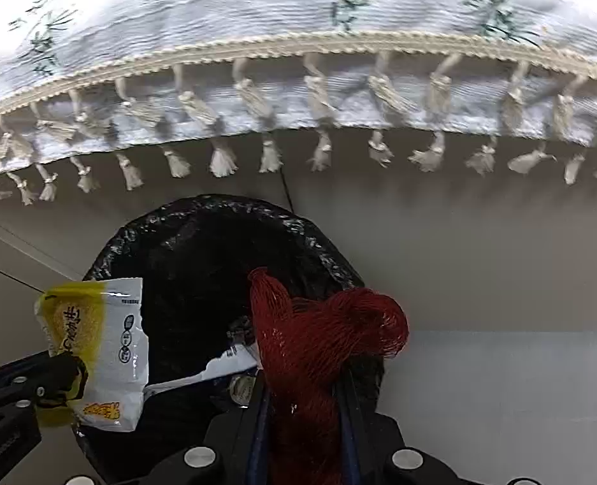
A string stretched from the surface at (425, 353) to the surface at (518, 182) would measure sixty-eight centimetres.
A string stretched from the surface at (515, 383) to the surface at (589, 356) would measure twenty-five centimetres.
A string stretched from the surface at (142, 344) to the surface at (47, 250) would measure forty centimetres.
